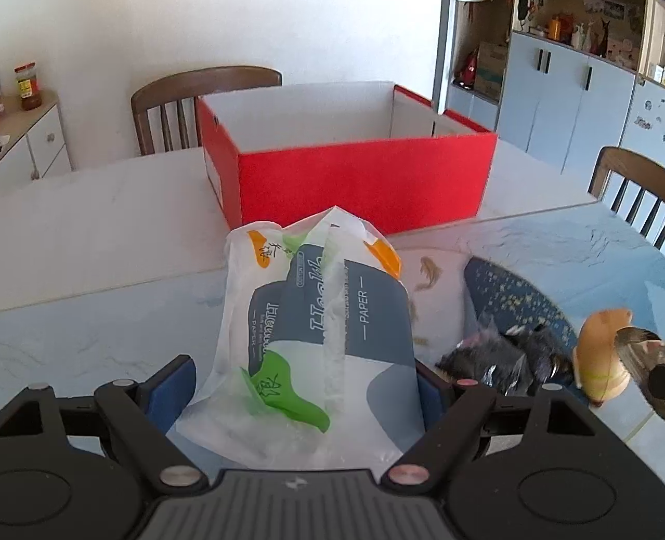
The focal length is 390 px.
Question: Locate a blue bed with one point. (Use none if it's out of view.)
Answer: none

Question: How far into the scene is point (532, 163), counting from the camera?
Answer: About 622 millimetres

Question: What distance separates the tissue pack @ (304, 332) from the camera? (Use none if it's out of view.)
Answer: About 123 millimetres

Question: Point to the table, then give the depth in millimetres. (Use none if it's out of view.)
Answer: (39, 254), 336 millimetres

Question: What's the distance between the red box @ (351, 176) and point (27, 244)? (Use none if it's out of view.)
Answer: About 371 millimetres

